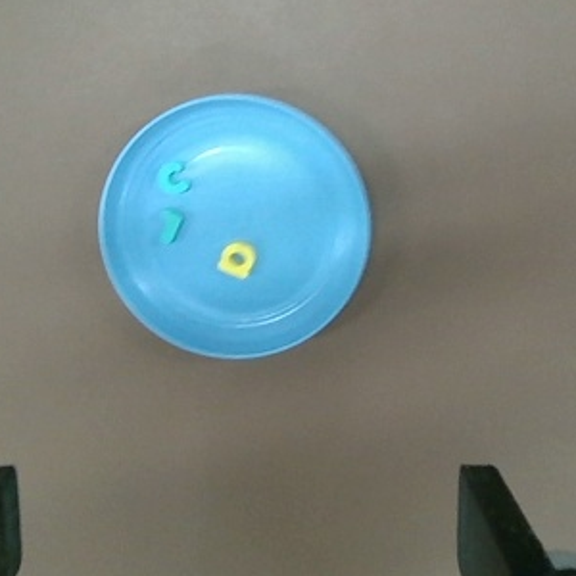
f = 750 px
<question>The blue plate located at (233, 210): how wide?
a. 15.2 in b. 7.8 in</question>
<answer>b</answer>
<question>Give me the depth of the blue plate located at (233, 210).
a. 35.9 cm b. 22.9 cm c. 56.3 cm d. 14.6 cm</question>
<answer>c</answer>
